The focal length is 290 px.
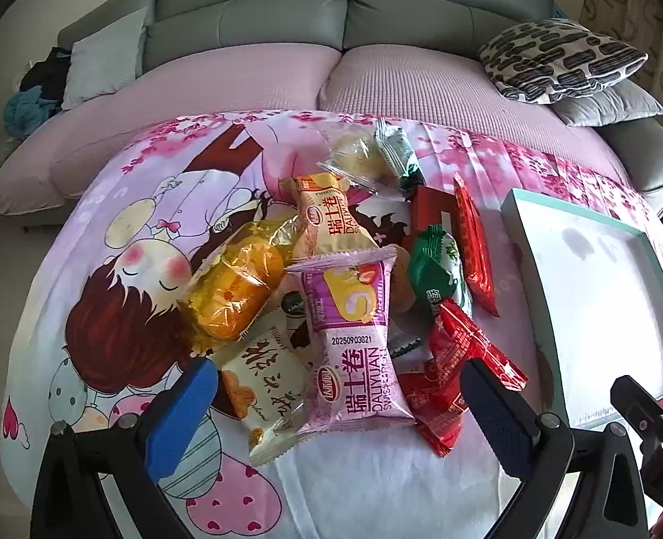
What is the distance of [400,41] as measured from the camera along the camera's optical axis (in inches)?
25.87

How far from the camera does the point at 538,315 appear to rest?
0.591 ft

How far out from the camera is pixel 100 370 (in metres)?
0.161

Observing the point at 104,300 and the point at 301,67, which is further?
the point at 301,67

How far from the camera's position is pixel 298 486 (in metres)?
0.135

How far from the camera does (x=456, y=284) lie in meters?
0.148

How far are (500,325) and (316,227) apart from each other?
0.159 metres

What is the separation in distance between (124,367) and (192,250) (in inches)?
4.52

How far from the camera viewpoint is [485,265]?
0.631 ft

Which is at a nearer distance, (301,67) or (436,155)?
(436,155)

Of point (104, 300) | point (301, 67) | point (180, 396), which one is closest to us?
point (180, 396)

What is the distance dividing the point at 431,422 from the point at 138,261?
25.9 centimetres

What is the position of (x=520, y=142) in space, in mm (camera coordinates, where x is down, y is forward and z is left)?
(-212, 361, -309)

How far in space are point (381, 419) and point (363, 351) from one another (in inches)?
1.58

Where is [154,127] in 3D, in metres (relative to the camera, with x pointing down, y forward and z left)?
(-0.240, 0.367, 0.295)

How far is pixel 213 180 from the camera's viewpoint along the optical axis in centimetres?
26.4

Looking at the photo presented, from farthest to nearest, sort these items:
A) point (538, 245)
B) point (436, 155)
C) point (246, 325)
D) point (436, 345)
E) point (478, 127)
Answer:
point (478, 127), point (436, 155), point (538, 245), point (246, 325), point (436, 345)

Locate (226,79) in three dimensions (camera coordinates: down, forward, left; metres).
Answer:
(-0.409, 0.484, 0.226)

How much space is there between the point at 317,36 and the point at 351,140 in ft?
2.520

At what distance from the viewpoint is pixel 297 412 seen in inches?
5.89

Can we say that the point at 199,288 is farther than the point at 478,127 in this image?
No

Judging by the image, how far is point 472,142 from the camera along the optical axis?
0.336 metres

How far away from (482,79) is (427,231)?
557 mm
